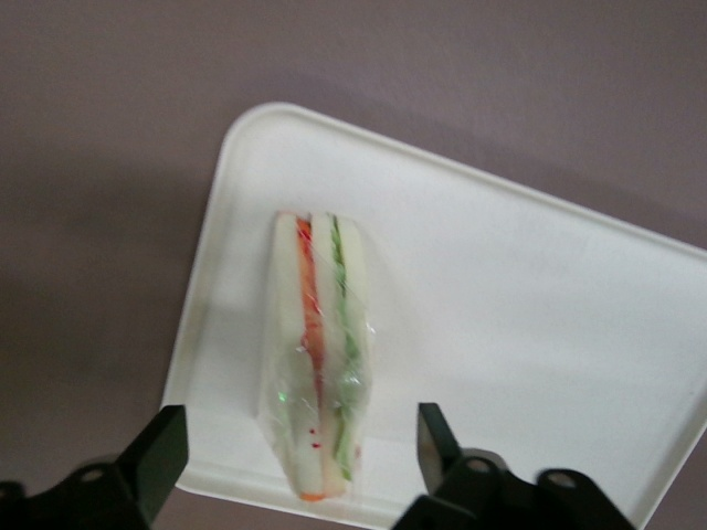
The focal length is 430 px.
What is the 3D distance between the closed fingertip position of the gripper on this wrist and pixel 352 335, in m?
0.07

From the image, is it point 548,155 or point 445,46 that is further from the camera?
point 548,155

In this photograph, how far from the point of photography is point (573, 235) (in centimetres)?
27.3

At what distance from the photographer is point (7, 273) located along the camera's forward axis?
257 millimetres

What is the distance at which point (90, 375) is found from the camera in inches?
10.95

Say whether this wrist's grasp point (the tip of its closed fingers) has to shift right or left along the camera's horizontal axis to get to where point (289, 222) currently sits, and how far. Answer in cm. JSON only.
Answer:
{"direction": "left", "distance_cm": 2.7}

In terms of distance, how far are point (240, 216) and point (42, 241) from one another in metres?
0.12

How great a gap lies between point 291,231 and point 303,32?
0.357 ft

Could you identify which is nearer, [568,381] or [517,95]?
[517,95]

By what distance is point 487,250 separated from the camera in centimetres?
27.2

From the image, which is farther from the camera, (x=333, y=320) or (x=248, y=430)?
(x=248, y=430)

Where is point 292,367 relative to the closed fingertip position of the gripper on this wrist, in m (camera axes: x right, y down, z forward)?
(-0.020, -0.004, 0.049)

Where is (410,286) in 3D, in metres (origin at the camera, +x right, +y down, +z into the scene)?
(0.034, 0.010, 0.275)

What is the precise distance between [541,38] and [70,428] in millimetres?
385

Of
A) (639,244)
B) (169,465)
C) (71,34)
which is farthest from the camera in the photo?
(639,244)

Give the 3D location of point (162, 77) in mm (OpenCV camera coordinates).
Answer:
(-106, -106, 233)

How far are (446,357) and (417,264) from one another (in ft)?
0.23

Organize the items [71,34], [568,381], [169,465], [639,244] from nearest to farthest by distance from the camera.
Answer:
1. [169,465]
2. [71,34]
3. [639,244]
4. [568,381]

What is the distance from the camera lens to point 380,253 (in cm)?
26.7

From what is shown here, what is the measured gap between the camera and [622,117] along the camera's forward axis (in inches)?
10.06

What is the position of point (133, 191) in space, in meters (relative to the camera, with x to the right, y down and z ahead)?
(-0.130, -0.046, 0.249)

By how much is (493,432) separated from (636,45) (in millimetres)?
263

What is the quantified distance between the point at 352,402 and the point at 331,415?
12 millimetres

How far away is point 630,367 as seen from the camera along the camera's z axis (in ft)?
1.00

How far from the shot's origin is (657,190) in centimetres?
27.0

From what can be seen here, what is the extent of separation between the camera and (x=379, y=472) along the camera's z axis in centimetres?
31.3

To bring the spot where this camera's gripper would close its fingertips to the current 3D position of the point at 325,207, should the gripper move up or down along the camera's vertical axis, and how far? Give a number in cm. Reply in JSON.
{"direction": "up", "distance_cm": 9.0}
